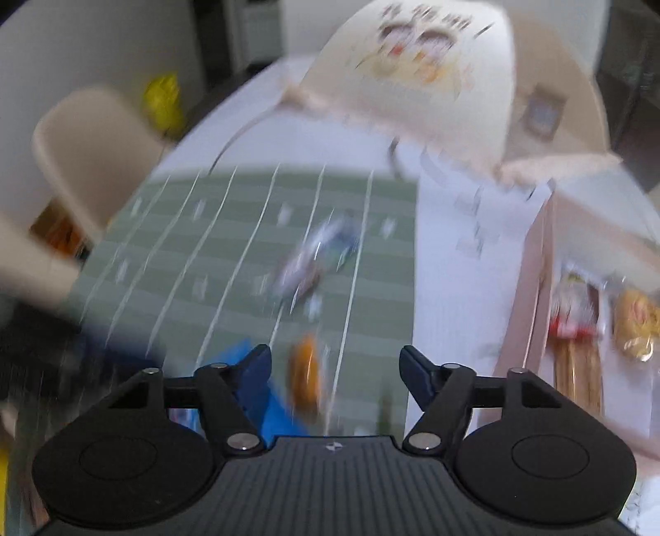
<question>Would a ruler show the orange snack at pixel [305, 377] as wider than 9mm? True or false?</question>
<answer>True.</answer>
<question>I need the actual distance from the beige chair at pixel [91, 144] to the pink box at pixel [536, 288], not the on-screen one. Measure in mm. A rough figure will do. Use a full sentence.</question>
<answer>From the beige chair at pixel [91, 144] to the pink box at pixel [536, 288] it is 986mm.</answer>
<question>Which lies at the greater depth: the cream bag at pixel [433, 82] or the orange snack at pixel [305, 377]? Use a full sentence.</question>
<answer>As for the cream bag at pixel [433, 82] and the orange snack at pixel [305, 377], the farther away is the cream bag.</answer>
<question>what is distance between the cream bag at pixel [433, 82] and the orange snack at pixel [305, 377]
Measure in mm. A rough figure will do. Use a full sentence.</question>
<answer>The actual distance between the cream bag at pixel [433, 82] and the orange snack at pixel [305, 377] is close to 386mm.</answer>
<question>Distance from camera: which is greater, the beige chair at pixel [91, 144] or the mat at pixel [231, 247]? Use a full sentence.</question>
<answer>Checking the beige chair at pixel [91, 144] against the mat at pixel [231, 247], the farther from the camera turns out to be the beige chair.</answer>
